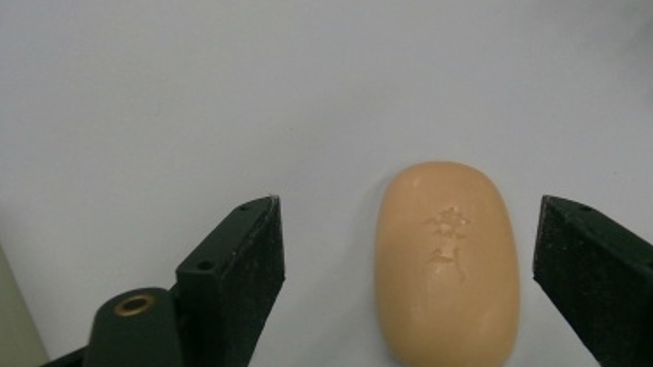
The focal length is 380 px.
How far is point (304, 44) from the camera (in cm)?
24.6
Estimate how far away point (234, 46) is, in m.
0.247
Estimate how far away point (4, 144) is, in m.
0.210
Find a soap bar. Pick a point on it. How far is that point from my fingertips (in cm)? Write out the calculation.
Where the fingertips would meet: at (401, 223), depth: about 11.4 cm
Soap bar: at (444, 251), depth: about 14.9 cm
Ahead = object depth - fingertip depth = 14.9 - 11.4 = 3.5 cm
Right of the fingertips: about 2.0 cm
Down from the fingertips: about 1.3 cm
Straight-line distance = sqrt(ahead^2 + right^2 + down^2) = sqrt(3.5^2 + 2.0^2 + 1.3^2) = 4.2 cm
